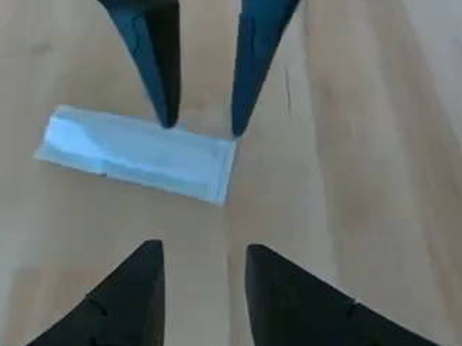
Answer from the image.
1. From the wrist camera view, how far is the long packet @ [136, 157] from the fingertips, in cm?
Roughly 11.4 cm.
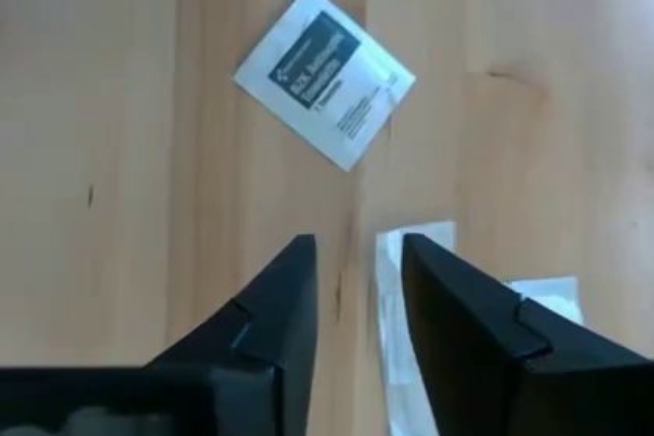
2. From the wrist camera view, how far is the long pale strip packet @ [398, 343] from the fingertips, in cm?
Roughly 10.1 cm.
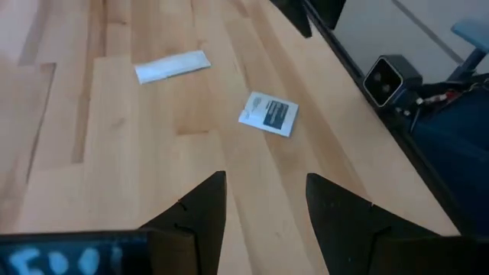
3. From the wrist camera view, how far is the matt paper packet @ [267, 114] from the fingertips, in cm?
Roughly 17.3 cm.
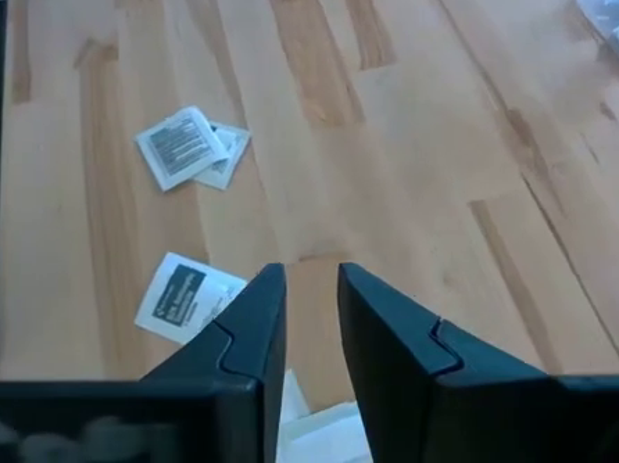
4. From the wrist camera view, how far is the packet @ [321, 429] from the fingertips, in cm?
Roughly 17.3 cm.
